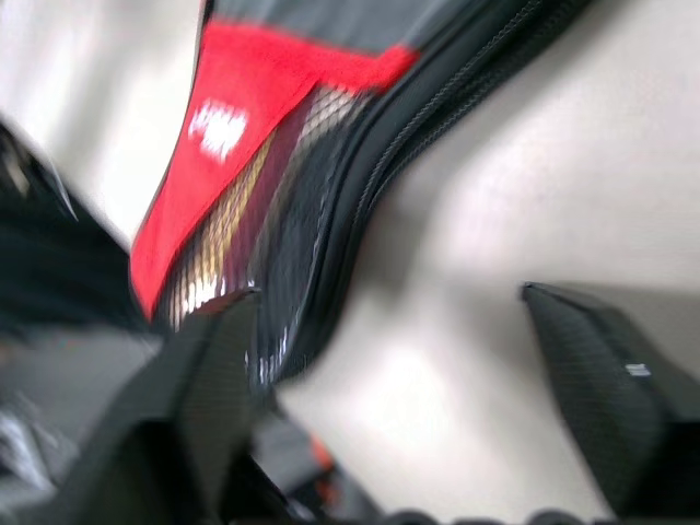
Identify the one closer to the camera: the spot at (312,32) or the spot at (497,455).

the spot at (497,455)

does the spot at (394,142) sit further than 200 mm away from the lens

no

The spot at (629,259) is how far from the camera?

about 98 mm

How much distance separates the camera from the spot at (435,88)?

about 115 mm

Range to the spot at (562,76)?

about 106 mm

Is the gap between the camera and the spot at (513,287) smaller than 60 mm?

no

